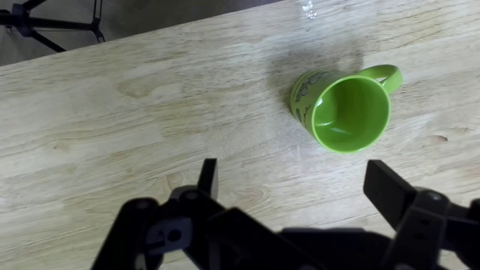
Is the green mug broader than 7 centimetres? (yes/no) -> Yes.
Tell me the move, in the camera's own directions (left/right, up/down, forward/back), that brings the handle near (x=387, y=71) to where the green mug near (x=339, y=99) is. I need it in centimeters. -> 3.3 centimetres to the left, 2.4 centimetres down and 6.1 centimetres forward.
